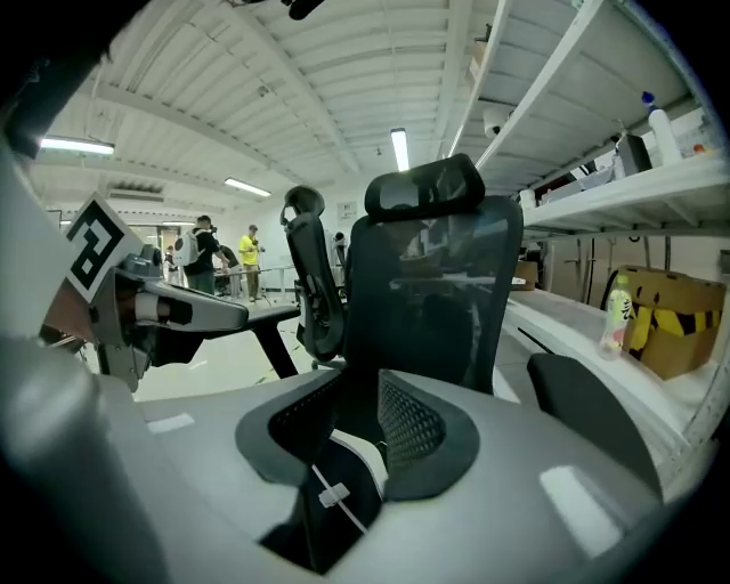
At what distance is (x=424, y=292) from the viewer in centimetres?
42.6

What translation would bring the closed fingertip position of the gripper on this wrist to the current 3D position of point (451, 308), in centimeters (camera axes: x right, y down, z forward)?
(21.7, -0.2, 27.5)

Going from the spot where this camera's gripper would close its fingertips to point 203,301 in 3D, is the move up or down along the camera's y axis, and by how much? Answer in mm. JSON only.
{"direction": "up", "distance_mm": 41}

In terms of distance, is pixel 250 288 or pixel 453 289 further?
pixel 250 288

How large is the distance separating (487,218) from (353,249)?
0.405m

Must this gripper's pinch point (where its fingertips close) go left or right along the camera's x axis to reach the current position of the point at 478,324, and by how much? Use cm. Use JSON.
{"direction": "right", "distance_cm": 26.6}

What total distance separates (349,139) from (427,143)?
4.077ft

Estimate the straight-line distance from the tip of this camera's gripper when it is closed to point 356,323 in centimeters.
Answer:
42.9

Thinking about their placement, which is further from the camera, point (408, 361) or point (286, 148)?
point (286, 148)

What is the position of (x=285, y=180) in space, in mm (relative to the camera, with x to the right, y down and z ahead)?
(-1725, -2399, 3358)

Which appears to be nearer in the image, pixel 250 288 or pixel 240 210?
pixel 250 288

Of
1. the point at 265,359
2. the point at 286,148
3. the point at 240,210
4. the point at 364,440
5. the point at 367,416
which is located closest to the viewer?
the point at 364,440

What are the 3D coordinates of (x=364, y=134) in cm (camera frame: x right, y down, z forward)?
(3.2, -228.9, 208.6)

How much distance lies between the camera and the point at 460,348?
359 mm

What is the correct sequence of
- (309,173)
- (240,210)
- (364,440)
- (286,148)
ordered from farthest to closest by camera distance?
(240,210)
(309,173)
(286,148)
(364,440)

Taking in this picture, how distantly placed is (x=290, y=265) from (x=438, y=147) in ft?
10.783

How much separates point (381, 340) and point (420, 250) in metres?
0.277

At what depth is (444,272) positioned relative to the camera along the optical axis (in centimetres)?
40.1

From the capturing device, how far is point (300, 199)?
685 mm

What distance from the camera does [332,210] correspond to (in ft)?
11.552

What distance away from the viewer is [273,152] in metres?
2.266

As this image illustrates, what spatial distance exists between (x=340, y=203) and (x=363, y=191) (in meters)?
0.549

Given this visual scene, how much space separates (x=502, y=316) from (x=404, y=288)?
24.8 centimetres

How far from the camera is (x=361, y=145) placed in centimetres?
236.9

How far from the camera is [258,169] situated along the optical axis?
2.676m

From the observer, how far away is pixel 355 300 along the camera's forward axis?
54.0 cm

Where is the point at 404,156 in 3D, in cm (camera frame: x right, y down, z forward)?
(61.5, -190.8, 214.5)
